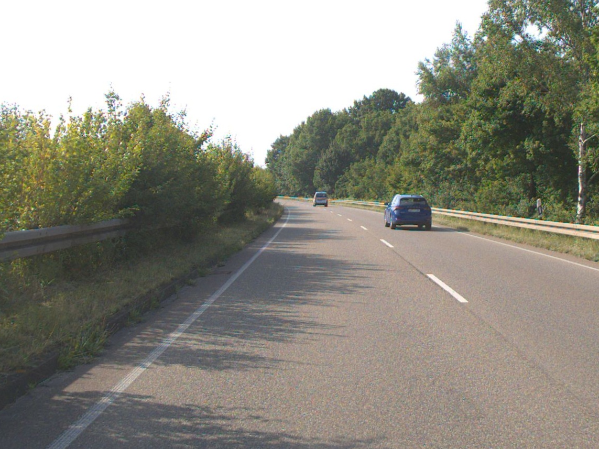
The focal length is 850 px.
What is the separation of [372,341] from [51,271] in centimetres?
409

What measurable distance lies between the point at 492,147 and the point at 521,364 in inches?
1275

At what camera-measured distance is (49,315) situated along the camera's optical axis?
8.63 metres

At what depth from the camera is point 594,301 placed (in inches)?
477

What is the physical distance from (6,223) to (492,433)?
12.5 ft

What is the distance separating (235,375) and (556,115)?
34.7m

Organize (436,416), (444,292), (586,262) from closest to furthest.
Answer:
(436,416), (444,292), (586,262)

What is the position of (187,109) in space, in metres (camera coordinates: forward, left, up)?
(21.04, 2.75, 2.73)

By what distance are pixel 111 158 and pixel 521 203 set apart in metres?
28.3

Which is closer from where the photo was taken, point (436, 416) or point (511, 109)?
point (436, 416)

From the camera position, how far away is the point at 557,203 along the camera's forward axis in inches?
1467

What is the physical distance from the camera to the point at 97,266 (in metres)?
12.8

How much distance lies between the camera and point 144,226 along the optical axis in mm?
15049

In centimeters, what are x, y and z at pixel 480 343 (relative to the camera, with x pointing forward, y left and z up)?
(874, -188, -117)

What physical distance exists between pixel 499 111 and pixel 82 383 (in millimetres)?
32704

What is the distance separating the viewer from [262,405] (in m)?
6.24

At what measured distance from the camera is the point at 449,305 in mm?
11703

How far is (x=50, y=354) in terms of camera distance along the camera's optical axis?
751 cm

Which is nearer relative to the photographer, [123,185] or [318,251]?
[123,185]

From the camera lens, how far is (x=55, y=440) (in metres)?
5.34

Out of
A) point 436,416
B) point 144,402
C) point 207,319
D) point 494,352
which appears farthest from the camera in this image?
point 207,319

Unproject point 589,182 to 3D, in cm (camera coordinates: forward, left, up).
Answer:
(3348, -1168, 162)

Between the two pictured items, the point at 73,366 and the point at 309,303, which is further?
the point at 309,303
